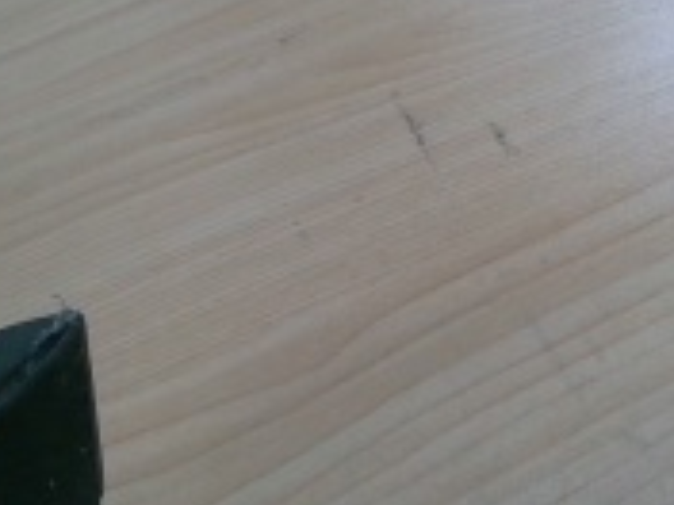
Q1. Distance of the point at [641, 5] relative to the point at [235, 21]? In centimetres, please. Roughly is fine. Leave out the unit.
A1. 15

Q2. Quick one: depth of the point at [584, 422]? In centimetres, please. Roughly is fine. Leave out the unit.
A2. 18

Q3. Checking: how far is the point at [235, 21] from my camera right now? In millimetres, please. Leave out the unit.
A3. 325

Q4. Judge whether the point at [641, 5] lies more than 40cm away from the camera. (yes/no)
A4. no

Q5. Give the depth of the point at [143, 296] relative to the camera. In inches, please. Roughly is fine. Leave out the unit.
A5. 10

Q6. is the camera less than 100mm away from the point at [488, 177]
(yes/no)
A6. no

